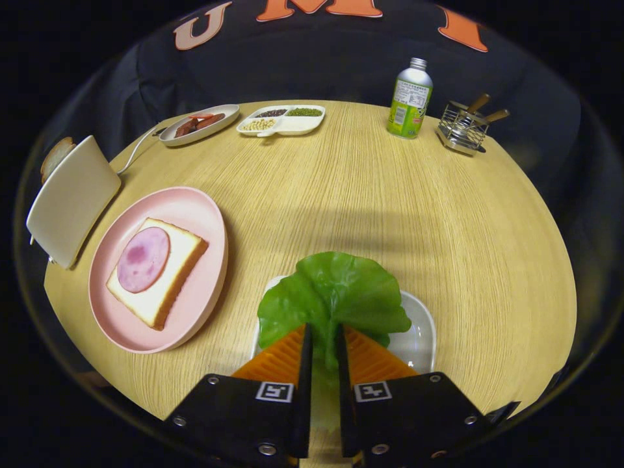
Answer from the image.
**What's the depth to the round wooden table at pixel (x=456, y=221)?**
Approx. 204 mm

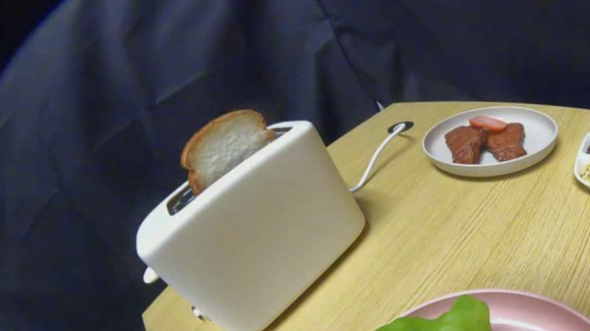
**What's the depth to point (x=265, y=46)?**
Approx. 1021 mm

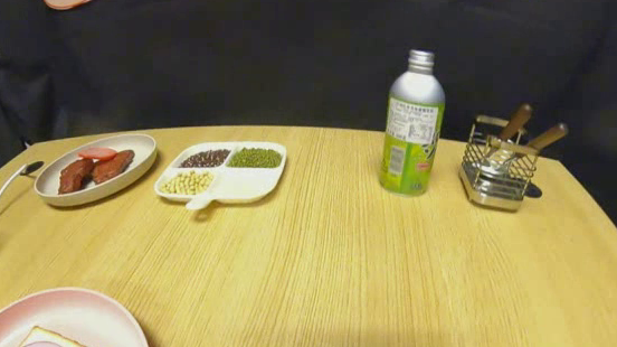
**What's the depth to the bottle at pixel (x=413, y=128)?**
Approx. 355 mm

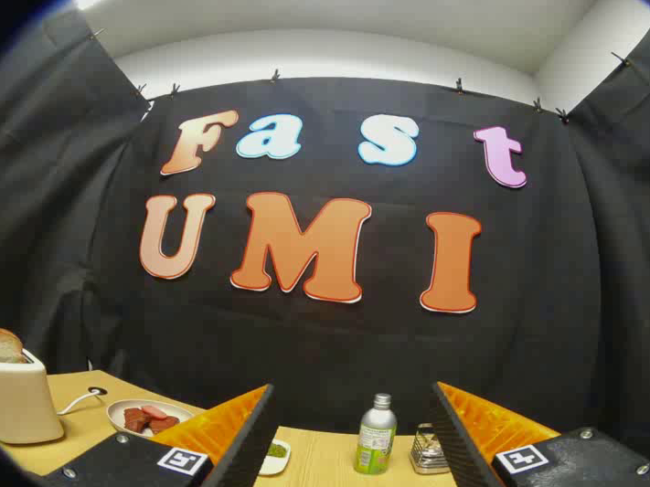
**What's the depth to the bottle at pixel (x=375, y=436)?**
Approx. 348 mm

